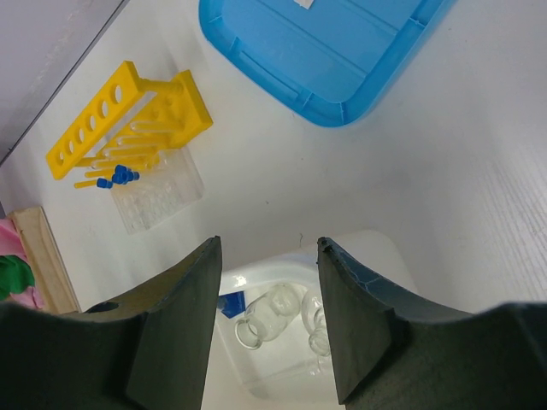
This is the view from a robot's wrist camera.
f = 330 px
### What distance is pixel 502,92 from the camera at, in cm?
approximately 26.2 cm

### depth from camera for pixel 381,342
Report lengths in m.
approximately 0.064 m

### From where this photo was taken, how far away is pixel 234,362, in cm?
approximately 47.2 cm

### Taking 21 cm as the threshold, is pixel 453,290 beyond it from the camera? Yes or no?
yes

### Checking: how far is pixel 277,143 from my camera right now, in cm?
approximately 37.6 cm

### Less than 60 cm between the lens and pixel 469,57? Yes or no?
yes

